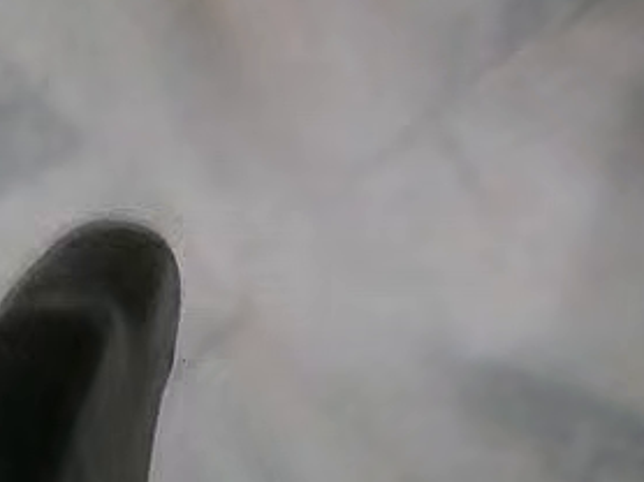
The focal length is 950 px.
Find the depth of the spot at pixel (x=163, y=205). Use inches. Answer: Estimated at 27.0 in.
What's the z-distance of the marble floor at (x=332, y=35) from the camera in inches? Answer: About 24.2 in.
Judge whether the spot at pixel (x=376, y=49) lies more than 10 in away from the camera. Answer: yep
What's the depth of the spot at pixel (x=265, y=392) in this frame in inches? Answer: Estimated at 28.8 in.
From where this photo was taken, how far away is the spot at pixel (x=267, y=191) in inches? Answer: The camera is 26.2 in from the spot at pixel (x=267, y=191).
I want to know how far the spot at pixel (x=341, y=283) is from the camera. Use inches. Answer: About 26.8 in from the camera.
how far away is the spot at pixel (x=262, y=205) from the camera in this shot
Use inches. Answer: It's roughly 26.4 in from the lens.
